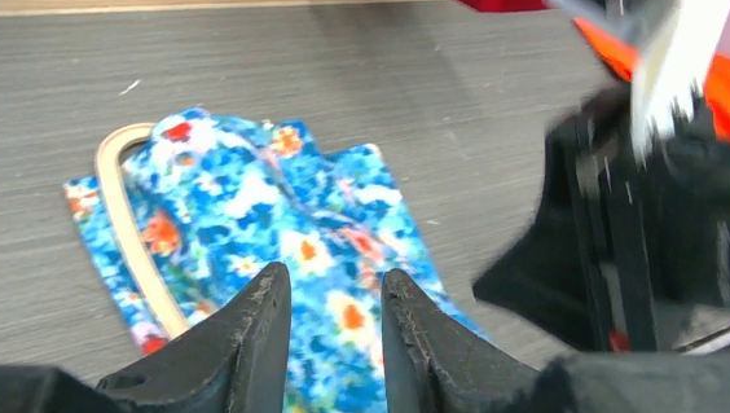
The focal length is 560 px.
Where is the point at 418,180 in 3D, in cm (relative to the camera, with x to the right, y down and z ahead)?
(5.0, -2.4, 52.8)

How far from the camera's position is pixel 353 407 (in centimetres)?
34.9

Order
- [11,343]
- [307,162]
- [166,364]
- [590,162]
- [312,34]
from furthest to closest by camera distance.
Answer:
[312,34], [307,162], [11,343], [590,162], [166,364]

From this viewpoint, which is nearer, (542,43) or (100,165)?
(100,165)

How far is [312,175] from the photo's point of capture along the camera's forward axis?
0.458 meters

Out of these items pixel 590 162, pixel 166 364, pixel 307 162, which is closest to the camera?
pixel 166 364

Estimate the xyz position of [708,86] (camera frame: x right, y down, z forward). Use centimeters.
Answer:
(41.6, -14.5, 69.1)

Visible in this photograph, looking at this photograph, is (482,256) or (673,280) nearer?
(673,280)

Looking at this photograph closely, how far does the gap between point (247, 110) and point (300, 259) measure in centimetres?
19.0

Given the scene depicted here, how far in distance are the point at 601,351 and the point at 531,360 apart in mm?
244

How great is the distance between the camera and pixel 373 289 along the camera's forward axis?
1.296 ft

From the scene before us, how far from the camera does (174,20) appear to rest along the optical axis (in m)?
0.554

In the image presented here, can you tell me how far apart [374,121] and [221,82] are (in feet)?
0.496

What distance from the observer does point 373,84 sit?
586 millimetres

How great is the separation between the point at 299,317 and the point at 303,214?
76 millimetres

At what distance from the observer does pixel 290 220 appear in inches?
15.58

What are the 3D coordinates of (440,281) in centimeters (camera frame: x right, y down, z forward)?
(6.1, 6.1, 45.6)

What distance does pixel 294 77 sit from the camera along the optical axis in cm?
55.9

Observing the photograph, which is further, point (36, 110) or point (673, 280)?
point (36, 110)

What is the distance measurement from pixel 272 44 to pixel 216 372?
1.763ft

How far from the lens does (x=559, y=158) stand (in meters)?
0.197

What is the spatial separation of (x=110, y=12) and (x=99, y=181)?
209 millimetres

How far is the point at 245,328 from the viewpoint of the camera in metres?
0.097
